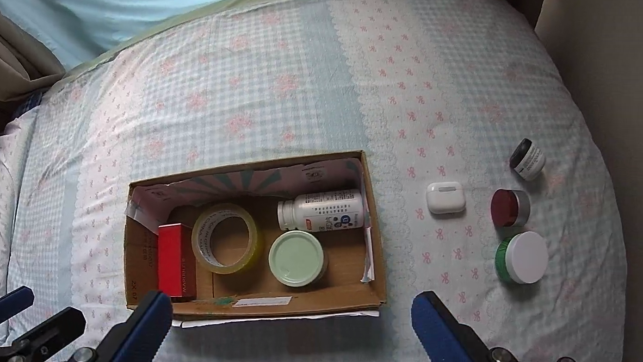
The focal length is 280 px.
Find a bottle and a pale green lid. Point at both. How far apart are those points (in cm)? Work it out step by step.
Bottle: at (326, 211), depth ≈ 34.4 cm
Pale green lid: at (295, 255), depth ≈ 34.9 cm
Gap across the image ≈ 6.6 cm
Depth gap = 34.9 - 34.4 = 0.5 cm
Straight-line distance = √(gap across the image² + depth gap²) = √(6.6² + 0.5²) = 6.6 cm
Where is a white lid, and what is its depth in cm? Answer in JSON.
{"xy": [527, 257], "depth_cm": 27.1}
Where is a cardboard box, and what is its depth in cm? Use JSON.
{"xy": [344, 286], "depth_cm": 34.6}
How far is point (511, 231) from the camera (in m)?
0.326
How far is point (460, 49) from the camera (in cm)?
40.2
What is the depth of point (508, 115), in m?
0.358
